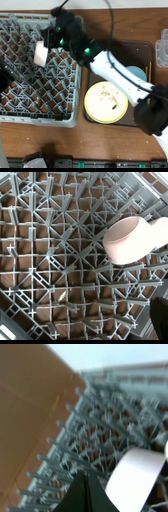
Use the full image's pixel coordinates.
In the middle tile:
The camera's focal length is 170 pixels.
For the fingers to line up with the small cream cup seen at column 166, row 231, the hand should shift 21 cm to the right.
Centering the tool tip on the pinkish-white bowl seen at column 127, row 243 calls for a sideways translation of 11 cm to the right.
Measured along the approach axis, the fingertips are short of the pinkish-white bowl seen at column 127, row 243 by 23 cm.
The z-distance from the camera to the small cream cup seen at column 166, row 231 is 36 cm.
